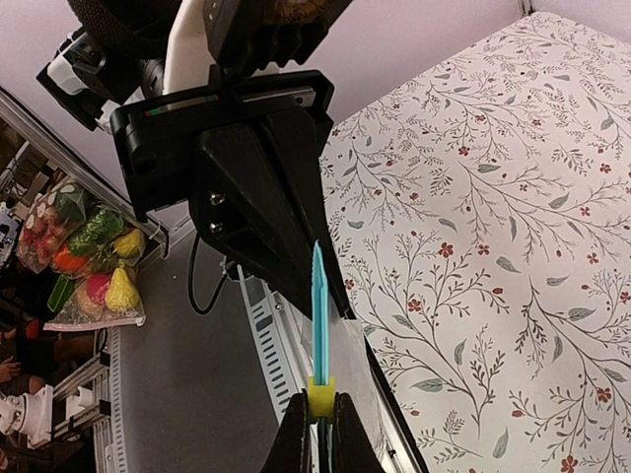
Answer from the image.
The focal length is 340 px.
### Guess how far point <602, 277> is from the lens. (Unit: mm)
~265 mm

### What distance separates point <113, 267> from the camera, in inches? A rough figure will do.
~25 in

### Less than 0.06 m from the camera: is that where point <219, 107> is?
nope

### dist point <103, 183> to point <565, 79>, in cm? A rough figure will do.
~86 cm

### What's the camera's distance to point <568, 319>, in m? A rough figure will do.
~0.27 m

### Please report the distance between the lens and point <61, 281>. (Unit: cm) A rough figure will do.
~229 cm

